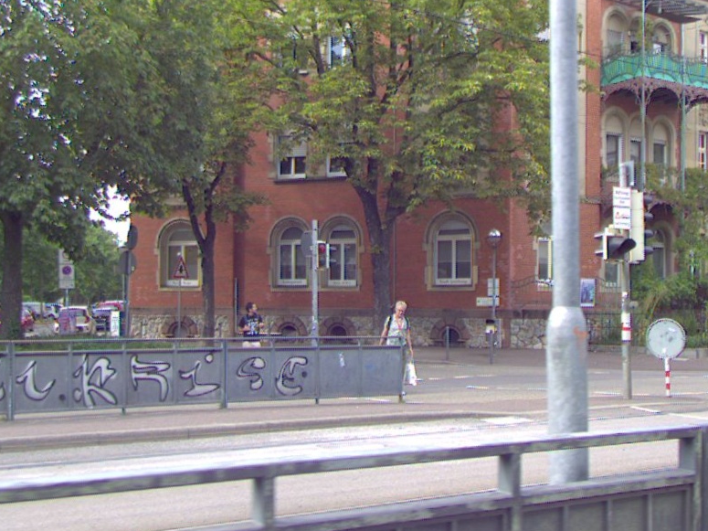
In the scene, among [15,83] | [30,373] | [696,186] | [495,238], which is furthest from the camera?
[696,186]

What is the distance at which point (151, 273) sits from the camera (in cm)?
3564

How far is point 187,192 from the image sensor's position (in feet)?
102

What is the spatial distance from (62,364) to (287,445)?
3.63 meters

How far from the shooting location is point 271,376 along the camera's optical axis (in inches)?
500

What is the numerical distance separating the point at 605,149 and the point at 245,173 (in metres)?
15.6

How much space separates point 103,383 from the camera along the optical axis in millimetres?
11484

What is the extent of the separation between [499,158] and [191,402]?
17900 mm

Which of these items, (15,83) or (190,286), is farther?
(190,286)

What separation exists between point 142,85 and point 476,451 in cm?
1320

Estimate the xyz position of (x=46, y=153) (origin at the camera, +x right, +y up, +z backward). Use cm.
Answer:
(-633, 219, -1833)

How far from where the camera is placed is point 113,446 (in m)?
8.86

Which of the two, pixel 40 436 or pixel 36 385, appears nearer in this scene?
pixel 40 436

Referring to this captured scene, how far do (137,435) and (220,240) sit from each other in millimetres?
26108

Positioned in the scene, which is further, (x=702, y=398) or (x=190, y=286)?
(x=190, y=286)

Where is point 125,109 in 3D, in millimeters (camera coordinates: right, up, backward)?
(-4582, 3000, -17933)

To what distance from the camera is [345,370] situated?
521 inches

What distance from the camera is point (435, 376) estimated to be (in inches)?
737

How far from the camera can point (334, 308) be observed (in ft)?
111

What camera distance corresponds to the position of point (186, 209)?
32086 mm

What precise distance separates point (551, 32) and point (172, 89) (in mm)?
20206

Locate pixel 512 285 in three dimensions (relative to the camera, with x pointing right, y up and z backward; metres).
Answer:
(5.45, -0.68, -31.35)

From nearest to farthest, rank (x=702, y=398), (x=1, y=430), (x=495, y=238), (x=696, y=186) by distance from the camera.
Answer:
(x=1, y=430), (x=702, y=398), (x=495, y=238), (x=696, y=186)
